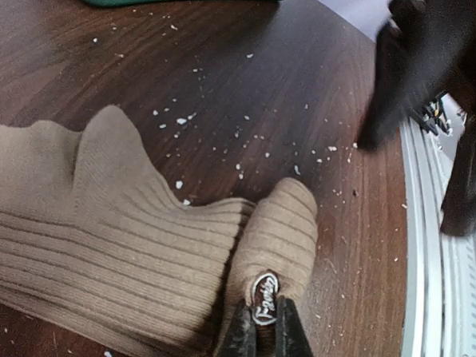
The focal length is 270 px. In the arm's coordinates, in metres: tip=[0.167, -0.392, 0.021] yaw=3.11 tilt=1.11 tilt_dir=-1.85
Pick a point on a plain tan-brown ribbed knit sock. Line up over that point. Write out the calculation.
Plain tan-brown ribbed knit sock: at (107, 259)
Where the gripper would land: (265, 310)
Gap right in the image ~ -0.061 m
Gap up in the image ~ 0.010 m
Image right, in the arm's axes = (cos(yaw), sin(yaw)) = (cos(3.11), sin(3.11)) = (-1.000, 0.032)
Image up, in the arm's axes = (-sin(yaw), cos(yaw)) = (-0.032, -1.000)
Move = gap right * image right + gap up * image up = -0.061 * (-1.000, 0.032) + 0.010 * (-0.032, -1.000) = (0.061, -0.012) m
Target = tip + move = (0.167, -0.392) + (0.061, -0.012) = (0.228, -0.404) m
Distance to move = sqrt(0.061**2 + (-0.012)**2) = 0.062 m
Already lined up (within 0.02 m)? 0.062 >= 0.02, so no
